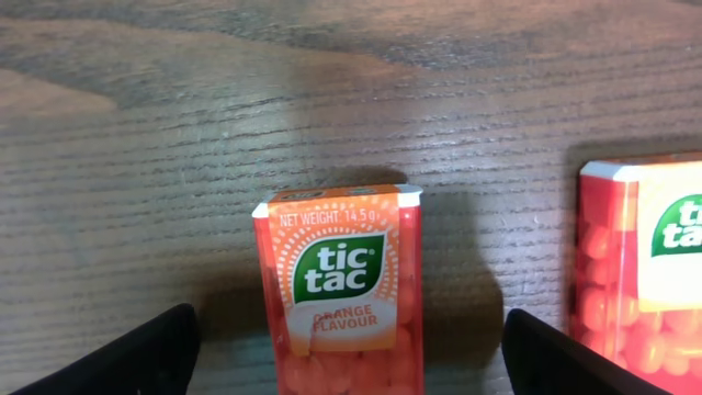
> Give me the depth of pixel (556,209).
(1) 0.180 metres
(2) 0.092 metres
(2)
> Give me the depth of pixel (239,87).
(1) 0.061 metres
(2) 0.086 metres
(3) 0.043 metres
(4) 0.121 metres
(2)
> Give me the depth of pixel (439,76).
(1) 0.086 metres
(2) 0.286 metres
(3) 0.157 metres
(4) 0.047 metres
(1)
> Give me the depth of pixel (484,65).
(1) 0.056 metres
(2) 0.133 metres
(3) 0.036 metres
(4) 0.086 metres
(4)
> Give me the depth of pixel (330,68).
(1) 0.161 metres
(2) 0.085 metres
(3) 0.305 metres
(2)
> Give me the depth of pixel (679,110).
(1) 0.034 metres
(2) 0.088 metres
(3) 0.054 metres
(2)
